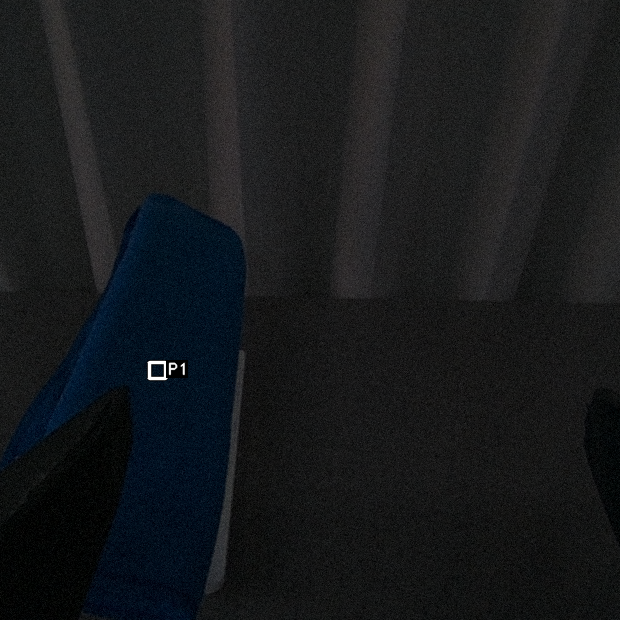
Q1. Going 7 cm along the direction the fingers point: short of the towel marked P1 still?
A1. yes

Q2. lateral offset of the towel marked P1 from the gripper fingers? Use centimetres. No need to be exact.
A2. left by 9 cm

